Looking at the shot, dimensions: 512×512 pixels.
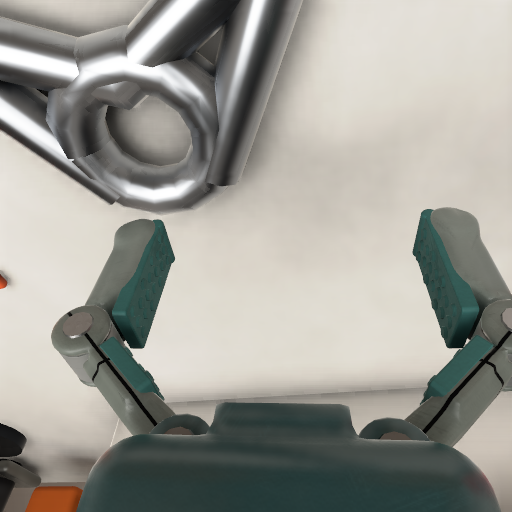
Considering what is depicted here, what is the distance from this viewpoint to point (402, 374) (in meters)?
0.277

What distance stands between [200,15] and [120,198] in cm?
7.5

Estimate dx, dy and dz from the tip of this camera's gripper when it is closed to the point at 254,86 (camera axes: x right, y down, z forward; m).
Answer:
(-0.010, -0.046, 0.009)

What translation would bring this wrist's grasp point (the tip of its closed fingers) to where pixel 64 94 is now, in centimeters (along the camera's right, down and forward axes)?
(-7.1, -4.5, 1.4)

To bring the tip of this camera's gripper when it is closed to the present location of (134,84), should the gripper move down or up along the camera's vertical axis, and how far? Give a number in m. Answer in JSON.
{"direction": "up", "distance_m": 0.047}

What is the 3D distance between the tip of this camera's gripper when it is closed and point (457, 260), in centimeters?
4.5

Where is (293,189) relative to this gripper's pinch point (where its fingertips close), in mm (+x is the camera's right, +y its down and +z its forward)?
(7, -22, 57)

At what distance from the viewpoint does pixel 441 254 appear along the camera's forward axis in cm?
9.8

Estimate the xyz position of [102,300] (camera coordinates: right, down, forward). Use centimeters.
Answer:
(-3.6, 1.0, 9.7)

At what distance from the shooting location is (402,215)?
0.600 ft

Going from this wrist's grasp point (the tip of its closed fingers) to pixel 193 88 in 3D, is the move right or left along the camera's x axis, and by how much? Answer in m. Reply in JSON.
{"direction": "left", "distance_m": 0.029}

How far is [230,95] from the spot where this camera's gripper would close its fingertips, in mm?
48

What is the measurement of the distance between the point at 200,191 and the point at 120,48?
0.177 feet

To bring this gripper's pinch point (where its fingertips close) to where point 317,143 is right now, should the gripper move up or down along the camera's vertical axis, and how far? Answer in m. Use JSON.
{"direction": "up", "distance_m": 0.037}

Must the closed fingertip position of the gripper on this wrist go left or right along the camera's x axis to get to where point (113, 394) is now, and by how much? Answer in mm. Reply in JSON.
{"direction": "left", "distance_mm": 38}

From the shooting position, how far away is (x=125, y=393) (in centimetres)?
8.0

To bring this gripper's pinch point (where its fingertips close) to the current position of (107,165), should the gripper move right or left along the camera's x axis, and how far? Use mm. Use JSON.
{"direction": "left", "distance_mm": 65}

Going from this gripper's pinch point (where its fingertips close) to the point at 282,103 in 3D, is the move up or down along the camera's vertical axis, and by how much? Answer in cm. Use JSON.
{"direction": "up", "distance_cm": 4.9}

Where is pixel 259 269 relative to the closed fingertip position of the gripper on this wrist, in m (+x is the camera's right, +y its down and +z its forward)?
(-0.008, 0.014, 0.094)

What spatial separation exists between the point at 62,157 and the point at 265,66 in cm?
8.0
